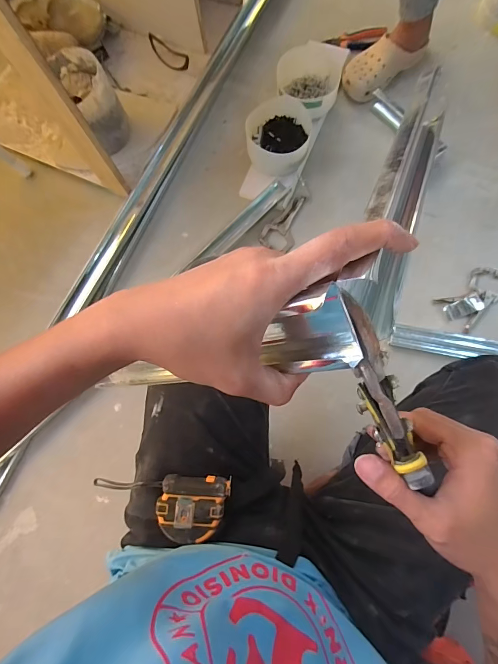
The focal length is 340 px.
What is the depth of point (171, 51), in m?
0.870
